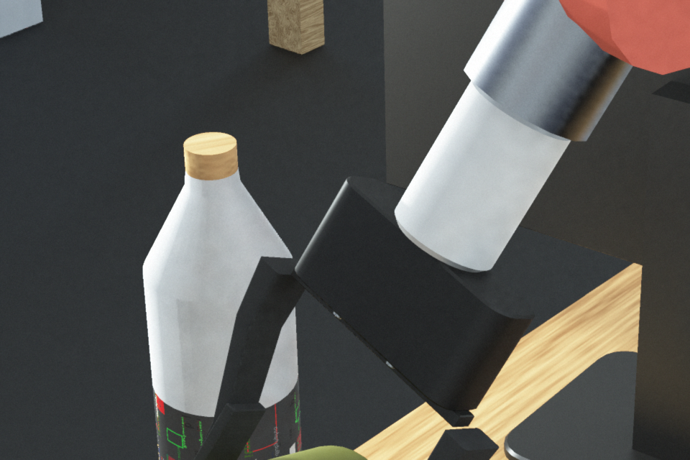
From this vantage point, how far off is the bottle at [206, 304]? No need to be exact.
107 centimetres

Is point [678, 123] nearer than 54 centimetres to the camera or not?
no

camera to point [256, 311] distance pls
No need to be exact.
82 centimetres

Is the separation between point [181, 456] and the camera under 200 centimetres?
yes

Could you work out the distance between point [181, 456] and point [256, 311]? No need to be exact.
34 centimetres

Which has the larger depth value, point [453, 126] or point [633, 397]?
point [633, 397]

For this image, determine the depth of point [172, 193]. No need to be exact.
366 centimetres

